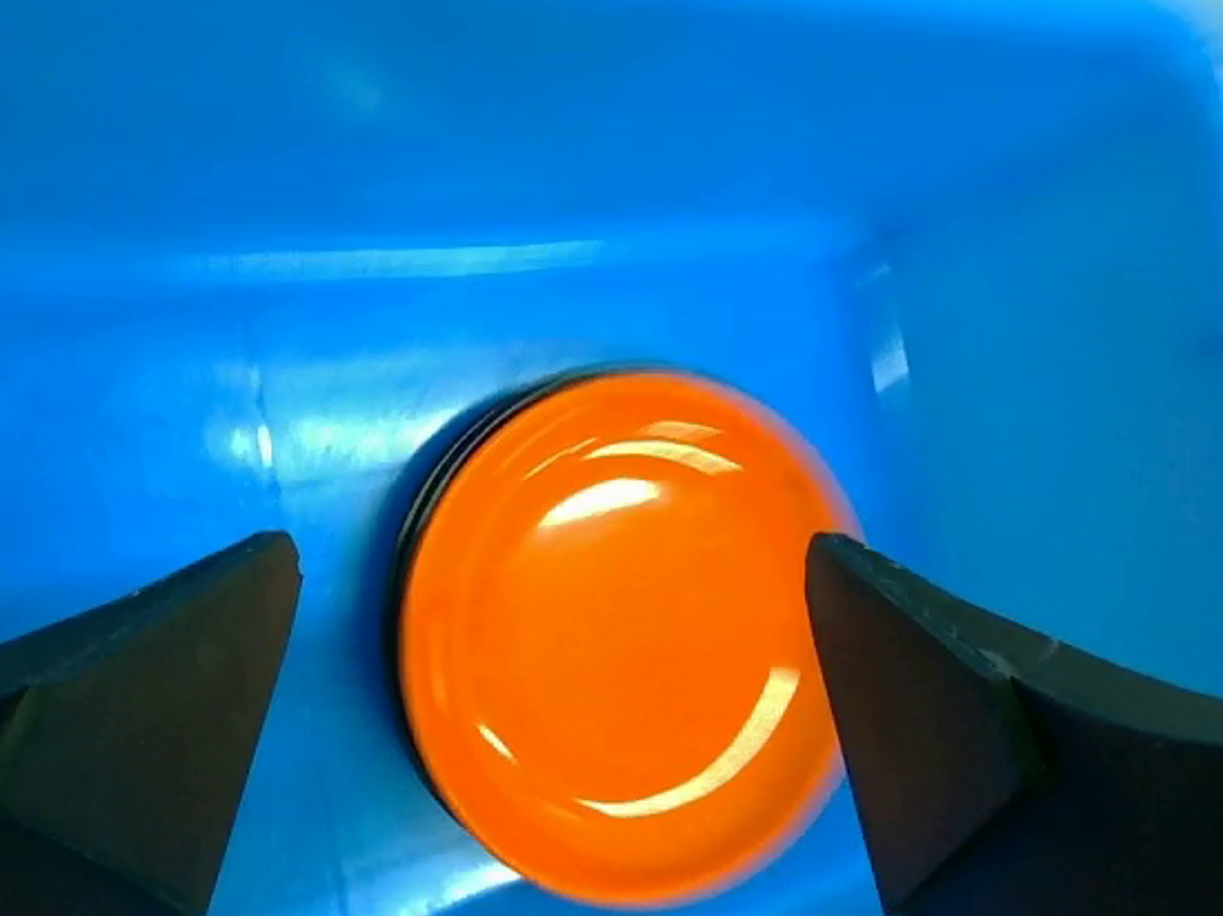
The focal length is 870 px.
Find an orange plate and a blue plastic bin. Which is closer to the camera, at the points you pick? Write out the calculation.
Orange plate: pixel (619, 705), depth ≈ 25.7 cm
Blue plastic bin: pixel (252, 190), depth ≈ 20.7 cm
Comparison: 20.7 < 25.7
Answer: blue plastic bin
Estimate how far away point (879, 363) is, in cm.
34.1
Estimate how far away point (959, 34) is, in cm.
20.7
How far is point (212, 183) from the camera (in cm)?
20.0
